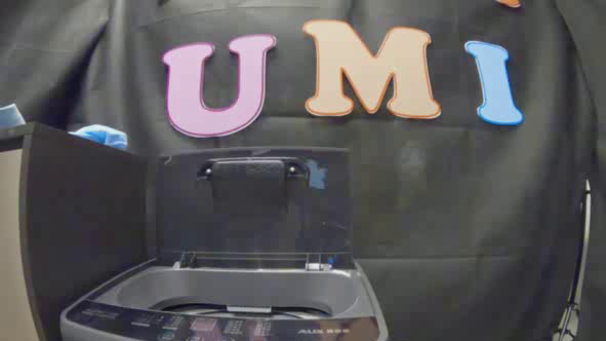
The camera is separated from the spot at pixel (x=445, y=96) by 76.7 cm.
For the stand near (x=578, y=287) versus the spot at pixel (x=325, y=169), closer to the camera is the spot at pixel (x=325, y=169).
The spot at pixel (x=242, y=81) sits 77.5 cm from the camera.
Relative to the camera, the spot at pixel (x=143, y=247) sits at a depth of 55.5 cm.
A string stretched from the spot at pixel (x=349, y=9) to the stand near (x=578, y=287) would measure 114.4 cm.
